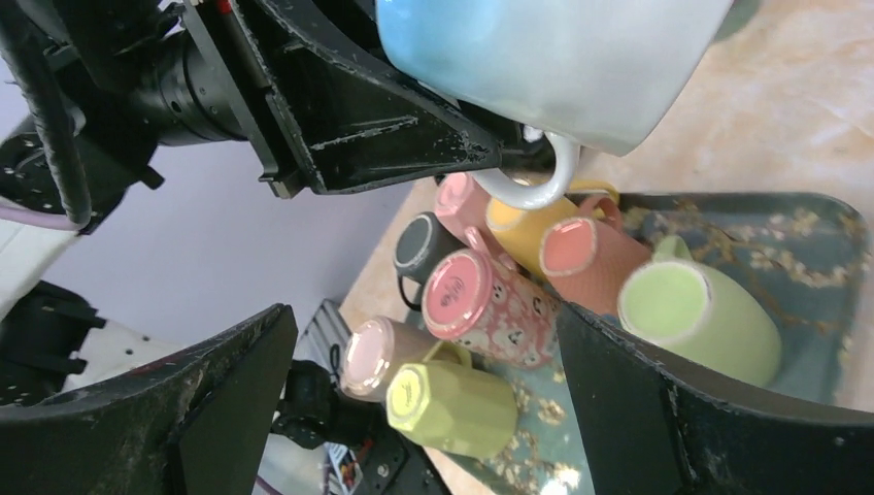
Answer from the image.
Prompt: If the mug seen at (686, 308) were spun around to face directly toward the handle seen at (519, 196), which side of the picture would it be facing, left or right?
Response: left

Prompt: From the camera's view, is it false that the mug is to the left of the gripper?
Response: yes

